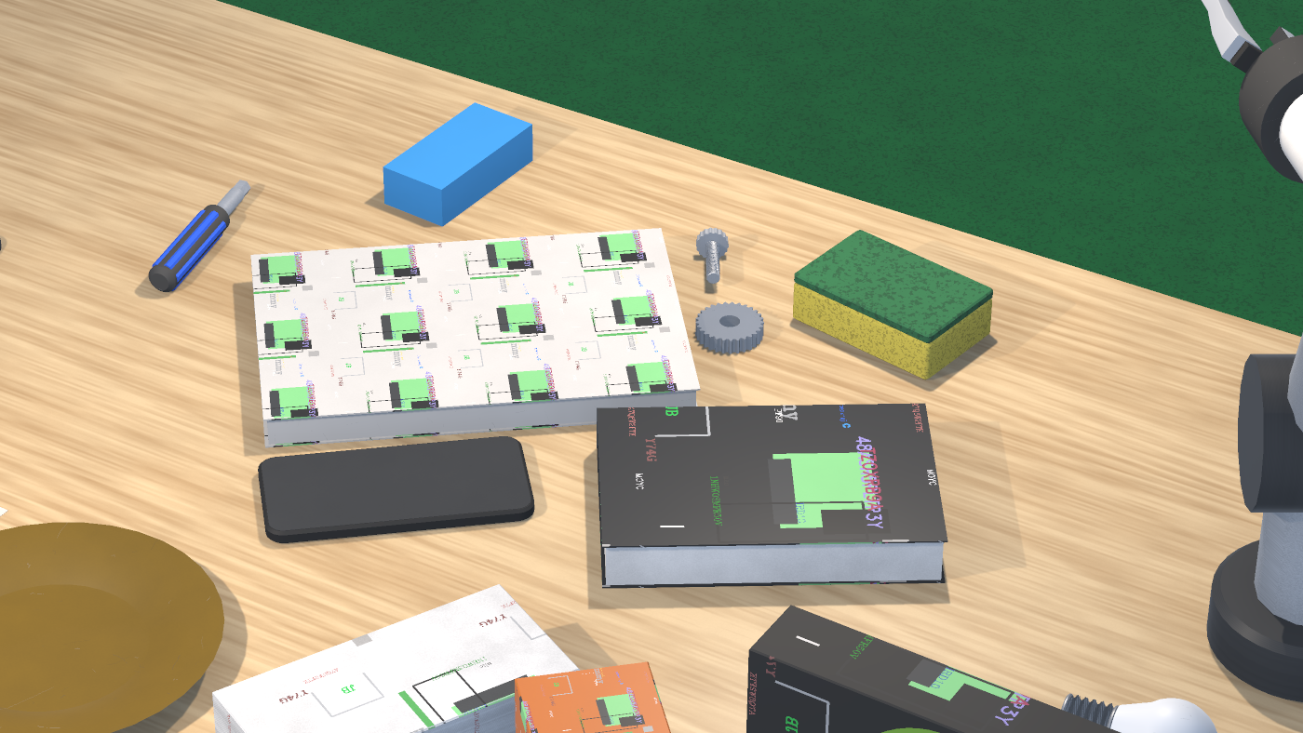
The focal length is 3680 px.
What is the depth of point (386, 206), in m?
2.22
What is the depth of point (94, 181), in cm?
224.4
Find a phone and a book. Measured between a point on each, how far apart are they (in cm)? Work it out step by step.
Phone: pixel (395, 489), depth ~ 197.9 cm
Book: pixel (467, 336), depth ~ 207.8 cm
Offset across the image ~ 9.0 cm
Depth offset = 207.8 - 197.9 = 9.9 cm
Straight-line distance = sqrt(offset across the image**2 + depth offset**2) = sqrt(9.0**2 + 9.9**2) = 13.4 cm
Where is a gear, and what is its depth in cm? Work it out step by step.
Location: (729, 327)
Opposite edges: (695, 328), (763, 328)
Size in the image = 763 - 695 = 68 px
Physical size ~ 3.9 cm
Depth = focal length * physical size / size in the image = 3680 * 3.9 / 68 = 211.1 cm
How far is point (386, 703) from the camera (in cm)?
179.0
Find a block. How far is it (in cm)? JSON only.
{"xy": [458, 164], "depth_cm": 221.4}
